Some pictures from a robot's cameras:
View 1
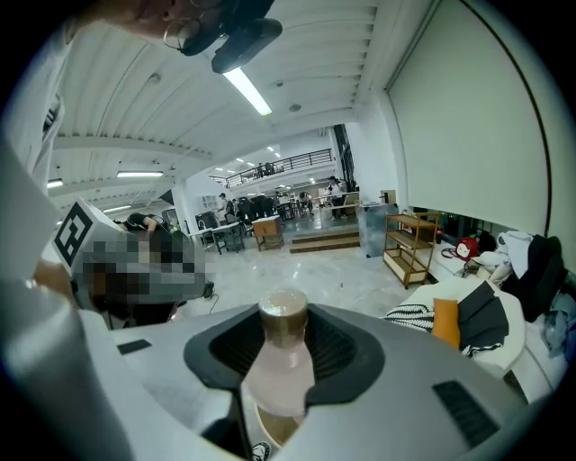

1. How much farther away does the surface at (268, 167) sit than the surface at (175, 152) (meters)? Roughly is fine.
Roughly 2.2 m farther from the camera.
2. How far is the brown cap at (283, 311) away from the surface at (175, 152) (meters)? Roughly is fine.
Around 3.7 m.
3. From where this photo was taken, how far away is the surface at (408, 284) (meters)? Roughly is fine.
It's roughly 1.1 m from the lens.
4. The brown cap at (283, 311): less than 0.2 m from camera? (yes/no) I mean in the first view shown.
yes
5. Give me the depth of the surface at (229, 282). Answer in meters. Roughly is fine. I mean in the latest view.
2.1 m from the camera.
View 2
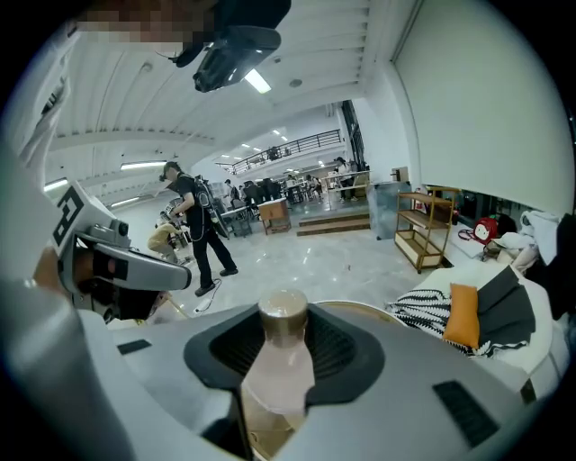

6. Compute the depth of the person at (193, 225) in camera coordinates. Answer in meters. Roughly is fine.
About 1.4 m from the camera.
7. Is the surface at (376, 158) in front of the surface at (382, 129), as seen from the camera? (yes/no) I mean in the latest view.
no
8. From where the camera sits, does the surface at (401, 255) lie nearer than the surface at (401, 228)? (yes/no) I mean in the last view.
yes
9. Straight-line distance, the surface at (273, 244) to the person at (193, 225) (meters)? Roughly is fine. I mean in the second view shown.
Roughly 1.5 m in a straight line.
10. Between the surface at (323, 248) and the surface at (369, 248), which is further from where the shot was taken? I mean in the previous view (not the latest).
The surface at (323, 248) is the more distant one.
